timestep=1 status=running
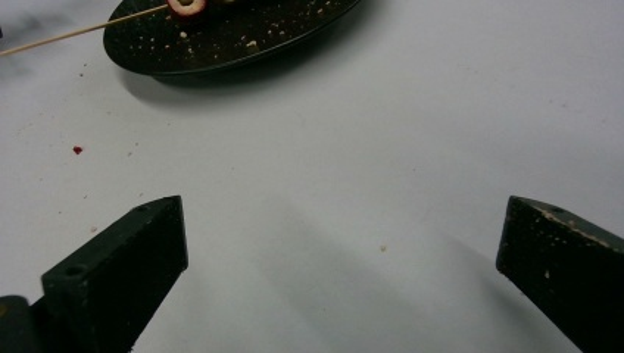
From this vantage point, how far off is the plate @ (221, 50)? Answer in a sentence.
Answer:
The plate @ (221, 50) sits 197 mm from the camera.
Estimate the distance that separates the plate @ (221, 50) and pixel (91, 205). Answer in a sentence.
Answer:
The plate @ (221, 50) and pixel (91, 205) are 114 mm apart.
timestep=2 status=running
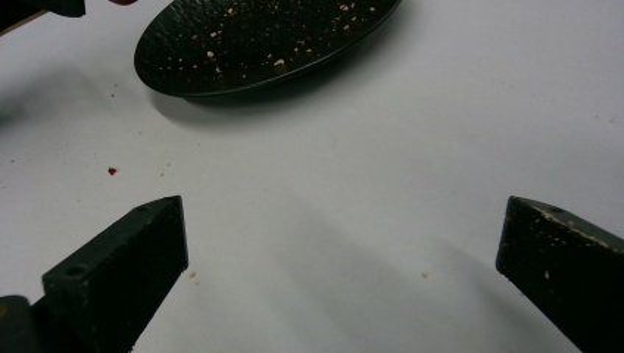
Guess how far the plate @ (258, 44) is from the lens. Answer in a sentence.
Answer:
From where the picture was taken, the plate @ (258, 44) is about 229 mm away.
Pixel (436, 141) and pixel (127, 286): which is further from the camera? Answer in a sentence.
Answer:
Checking pixel (436, 141) against pixel (127, 286), the farther from the camera turns out to be pixel (436, 141).
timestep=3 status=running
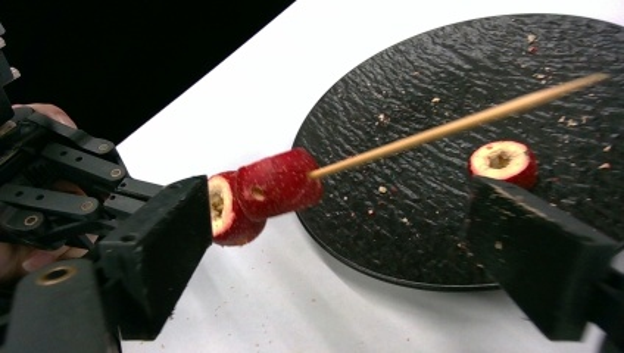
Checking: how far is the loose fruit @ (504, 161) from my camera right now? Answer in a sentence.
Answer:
The distance between the lens and the loose fruit @ (504, 161) is 152 mm.
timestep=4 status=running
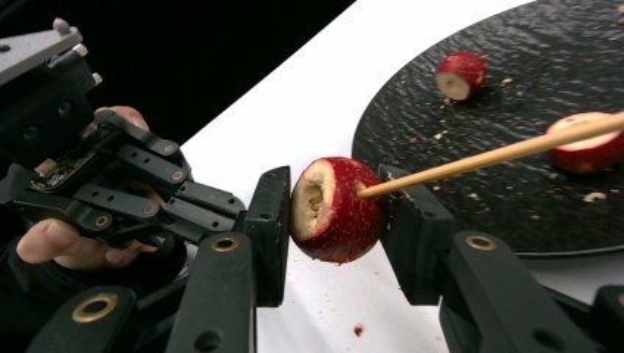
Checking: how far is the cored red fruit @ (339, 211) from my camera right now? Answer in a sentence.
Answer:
The cored red fruit @ (339, 211) lies at roughly 84 mm from the camera.
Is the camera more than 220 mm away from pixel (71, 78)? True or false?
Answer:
False.
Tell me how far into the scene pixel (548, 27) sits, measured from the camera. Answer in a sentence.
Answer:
Pixel (548, 27) lies at roughly 216 mm from the camera.
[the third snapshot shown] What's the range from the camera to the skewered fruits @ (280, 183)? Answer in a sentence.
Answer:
In camera coordinates, the skewered fruits @ (280, 183) has a depth of 107 mm.
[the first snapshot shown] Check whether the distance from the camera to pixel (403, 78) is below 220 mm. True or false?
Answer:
True.
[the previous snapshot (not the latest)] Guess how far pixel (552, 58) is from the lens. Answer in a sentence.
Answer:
Measured from the camera, pixel (552, 58) is 190 mm away.
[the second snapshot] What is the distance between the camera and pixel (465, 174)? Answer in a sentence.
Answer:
The distance between the lens and pixel (465, 174) is 135 mm.
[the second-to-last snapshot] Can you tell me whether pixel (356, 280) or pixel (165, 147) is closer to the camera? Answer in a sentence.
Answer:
Pixel (356, 280) and pixel (165, 147) differ in depth, and the closer of them is pixel (356, 280).
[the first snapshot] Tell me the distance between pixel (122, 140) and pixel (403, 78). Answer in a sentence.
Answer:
Going straight from pixel (122, 140) to pixel (403, 78) covers 166 mm.
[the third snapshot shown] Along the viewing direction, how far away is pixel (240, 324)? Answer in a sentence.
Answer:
The range from the camera to pixel (240, 324) is 192 mm.
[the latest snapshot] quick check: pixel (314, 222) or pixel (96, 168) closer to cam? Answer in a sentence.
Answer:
Pixel (314, 222) and pixel (96, 168) differ in depth, and the closer of them is pixel (314, 222).
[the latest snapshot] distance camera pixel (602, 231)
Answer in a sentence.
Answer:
In camera coordinates, pixel (602, 231) has a depth of 119 mm.
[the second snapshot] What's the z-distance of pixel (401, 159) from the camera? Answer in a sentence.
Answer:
Looking through the camera, pixel (401, 159) is about 148 mm away.
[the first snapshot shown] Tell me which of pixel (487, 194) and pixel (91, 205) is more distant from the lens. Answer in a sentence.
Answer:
Of pixel (487, 194) and pixel (91, 205), the camera is farther from pixel (91, 205).
